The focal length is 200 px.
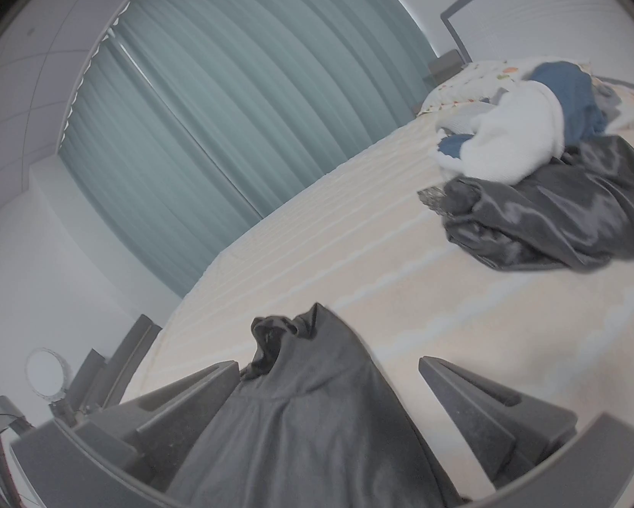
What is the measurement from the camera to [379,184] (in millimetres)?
444

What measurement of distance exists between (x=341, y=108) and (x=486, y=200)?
54.64 inches

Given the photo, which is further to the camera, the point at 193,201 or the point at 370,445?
the point at 193,201

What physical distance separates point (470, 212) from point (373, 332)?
0.479 feet

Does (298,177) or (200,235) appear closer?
(298,177)

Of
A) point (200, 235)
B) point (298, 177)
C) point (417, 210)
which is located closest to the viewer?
point (417, 210)

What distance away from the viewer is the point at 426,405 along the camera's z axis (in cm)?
9.9

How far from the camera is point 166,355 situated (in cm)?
53.3

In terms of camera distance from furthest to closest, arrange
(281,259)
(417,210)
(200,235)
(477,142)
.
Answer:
(200,235)
(281,259)
(417,210)
(477,142)

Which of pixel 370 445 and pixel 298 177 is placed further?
pixel 298 177

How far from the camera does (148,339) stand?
1.610 meters

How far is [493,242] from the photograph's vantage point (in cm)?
13.1

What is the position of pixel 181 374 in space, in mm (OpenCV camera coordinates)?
(-317, 274, 359)

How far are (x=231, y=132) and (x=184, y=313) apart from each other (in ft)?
4.122

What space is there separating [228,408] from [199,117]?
1.756 m

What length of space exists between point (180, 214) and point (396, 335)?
2.027 meters

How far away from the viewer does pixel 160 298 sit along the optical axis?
1.959 metres

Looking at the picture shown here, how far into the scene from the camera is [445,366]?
7.2 centimetres

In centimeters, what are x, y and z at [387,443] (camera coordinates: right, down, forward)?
(4.4, 11.9, 8.9)

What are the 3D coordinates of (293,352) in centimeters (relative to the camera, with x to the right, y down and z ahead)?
(-2.6, 10.9, 20.4)

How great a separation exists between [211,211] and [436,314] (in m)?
1.815

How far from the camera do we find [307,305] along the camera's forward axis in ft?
0.888

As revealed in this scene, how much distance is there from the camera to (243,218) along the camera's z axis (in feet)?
5.259
